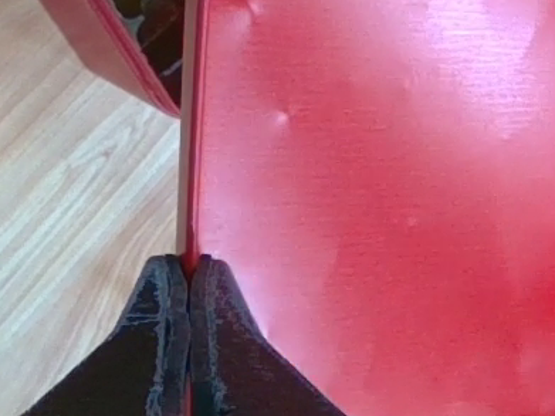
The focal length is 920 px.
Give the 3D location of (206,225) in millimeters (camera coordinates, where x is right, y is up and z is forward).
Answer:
(-12, -3, 156)

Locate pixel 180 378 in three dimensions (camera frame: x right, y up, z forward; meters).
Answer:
(-0.010, -0.017, 0.095)

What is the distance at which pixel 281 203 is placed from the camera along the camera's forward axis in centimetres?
16.4

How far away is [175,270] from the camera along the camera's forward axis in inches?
5.24

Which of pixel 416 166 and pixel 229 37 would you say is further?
pixel 416 166

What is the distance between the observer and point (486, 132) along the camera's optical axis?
180 mm

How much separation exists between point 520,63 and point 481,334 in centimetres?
5.6

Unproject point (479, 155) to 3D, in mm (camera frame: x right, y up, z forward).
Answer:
(38, 10, 181)

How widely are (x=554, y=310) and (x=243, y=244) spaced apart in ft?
0.26

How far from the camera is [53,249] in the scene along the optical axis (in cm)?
38.2

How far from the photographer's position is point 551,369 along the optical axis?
0.685 ft

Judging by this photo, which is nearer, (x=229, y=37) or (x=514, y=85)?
(x=229, y=37)

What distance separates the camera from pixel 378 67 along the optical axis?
165 mm

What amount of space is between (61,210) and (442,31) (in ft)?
0.80

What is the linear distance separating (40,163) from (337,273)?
0.22 meters

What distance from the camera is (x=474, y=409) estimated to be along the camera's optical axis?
20.1cm

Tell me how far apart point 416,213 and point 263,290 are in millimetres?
34

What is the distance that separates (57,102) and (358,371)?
0.698ft

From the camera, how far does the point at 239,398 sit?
3.47 inches

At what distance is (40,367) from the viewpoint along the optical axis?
402 mm
